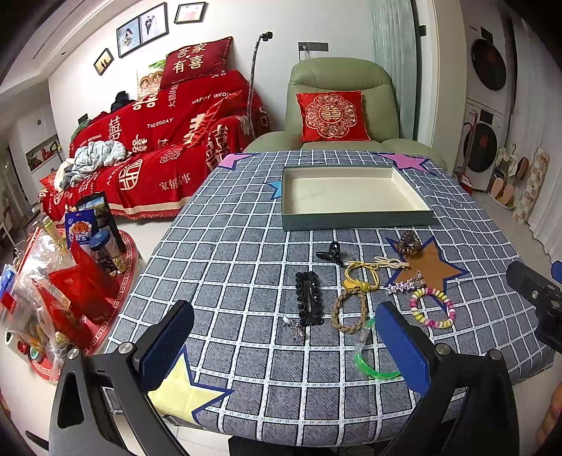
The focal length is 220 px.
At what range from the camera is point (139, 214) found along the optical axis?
135.1 cm

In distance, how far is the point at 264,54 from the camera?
134.2 cm

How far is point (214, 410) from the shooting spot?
6.33 inches

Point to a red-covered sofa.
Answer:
(147, 151)

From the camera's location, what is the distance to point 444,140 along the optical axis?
1.038 meters

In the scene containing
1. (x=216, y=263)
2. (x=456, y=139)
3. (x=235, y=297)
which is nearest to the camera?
(x=235, y=297)

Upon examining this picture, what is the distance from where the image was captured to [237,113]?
1.141m

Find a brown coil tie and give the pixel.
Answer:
(408,242)

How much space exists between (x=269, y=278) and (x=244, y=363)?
0.123m

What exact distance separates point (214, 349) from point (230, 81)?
180.6 centimetres

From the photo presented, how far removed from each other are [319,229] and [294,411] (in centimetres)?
28.1

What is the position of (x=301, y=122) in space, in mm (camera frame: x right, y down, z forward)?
(111, -731, 1206)

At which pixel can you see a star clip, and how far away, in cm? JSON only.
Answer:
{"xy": [404, 286], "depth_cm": 25.7}

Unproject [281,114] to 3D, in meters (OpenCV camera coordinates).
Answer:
(-0.019, -1.108, 1.685)

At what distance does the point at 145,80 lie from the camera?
1.319 meters

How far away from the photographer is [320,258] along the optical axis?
318 millimetres

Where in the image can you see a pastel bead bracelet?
(433, 307)

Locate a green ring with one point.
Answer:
(372,366)

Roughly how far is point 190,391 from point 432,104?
64.54 inches

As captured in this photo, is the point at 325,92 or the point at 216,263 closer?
the point at 216,263

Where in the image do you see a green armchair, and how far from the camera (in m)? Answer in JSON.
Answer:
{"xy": [380, 111], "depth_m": 1.125}

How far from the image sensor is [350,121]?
3.536 ft

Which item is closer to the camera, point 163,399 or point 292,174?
point 163,399
